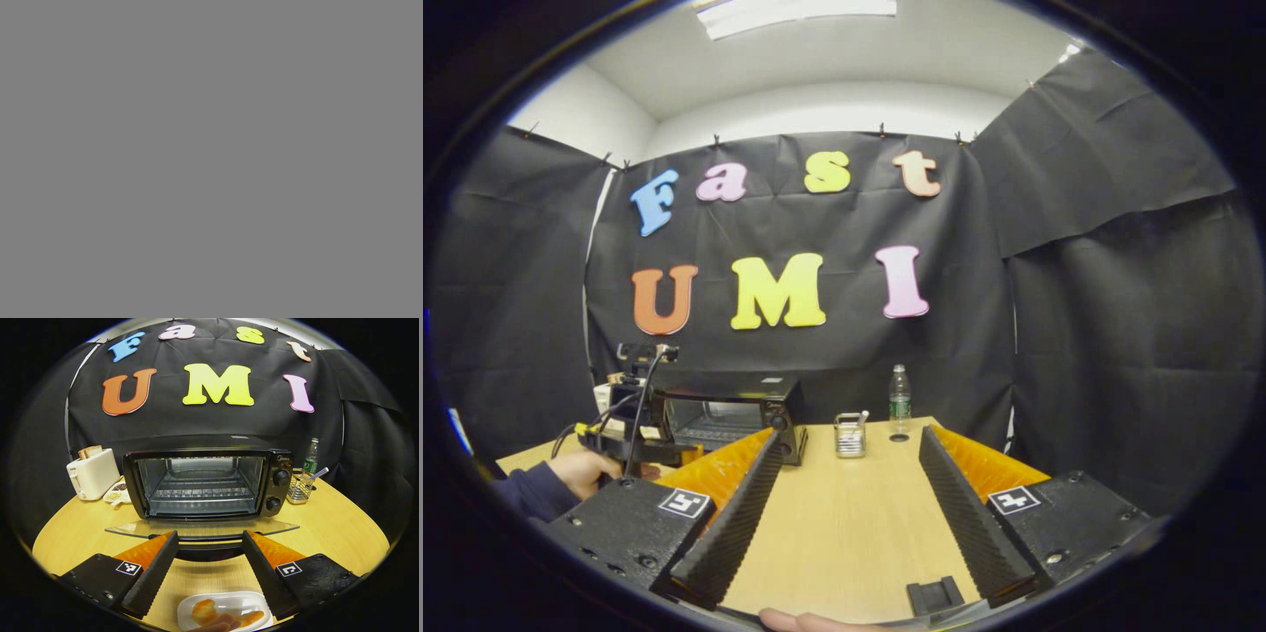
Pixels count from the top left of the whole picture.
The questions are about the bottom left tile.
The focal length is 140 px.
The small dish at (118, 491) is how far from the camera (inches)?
16.3 in.
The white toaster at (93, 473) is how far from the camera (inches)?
13.4 in.
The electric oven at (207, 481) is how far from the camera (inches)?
16.6 in.
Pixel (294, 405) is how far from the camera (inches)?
21.3 in.
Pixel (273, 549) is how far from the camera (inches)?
3.8 in.
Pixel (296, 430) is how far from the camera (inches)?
23.7 in.
